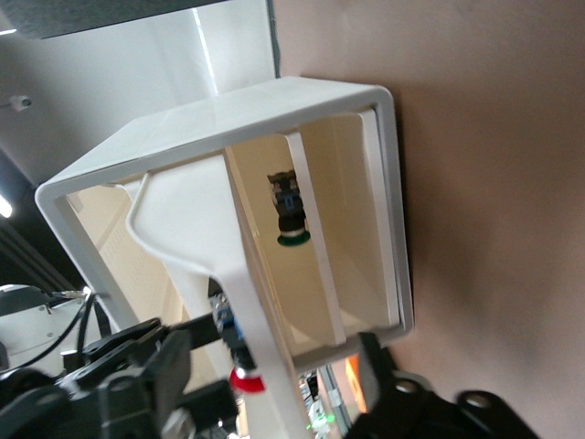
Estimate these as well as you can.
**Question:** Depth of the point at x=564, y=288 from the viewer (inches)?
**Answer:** 7.3 inches

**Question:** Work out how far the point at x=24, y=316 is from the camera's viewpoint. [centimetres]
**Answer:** 42.0 centimetres

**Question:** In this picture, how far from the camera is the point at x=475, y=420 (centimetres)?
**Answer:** 9.4 centimetres

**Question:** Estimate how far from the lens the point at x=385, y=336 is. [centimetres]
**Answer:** 41.6 centimetres

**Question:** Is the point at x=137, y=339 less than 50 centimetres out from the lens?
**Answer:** yep

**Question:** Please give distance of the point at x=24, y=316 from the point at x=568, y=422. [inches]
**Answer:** 20.9 inches

